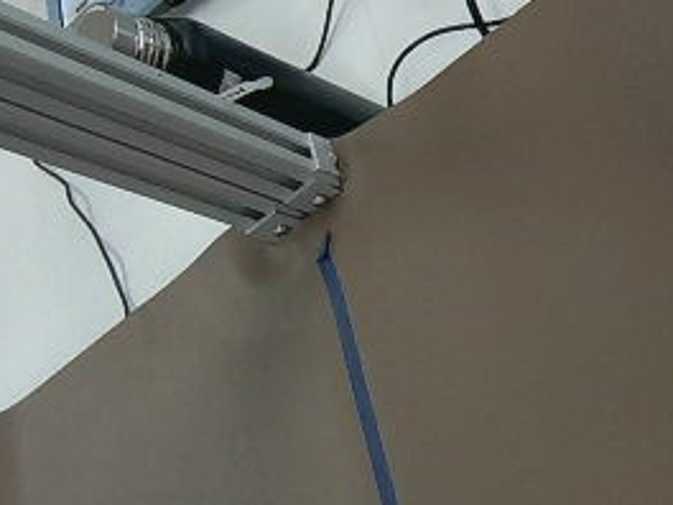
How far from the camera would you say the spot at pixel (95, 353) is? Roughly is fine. It's roughly 0.81m from the lens.
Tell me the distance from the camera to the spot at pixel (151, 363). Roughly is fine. The camera is 0.77m from the spot at pixel (151, 363).
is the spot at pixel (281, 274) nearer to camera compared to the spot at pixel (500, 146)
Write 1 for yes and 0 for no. 0
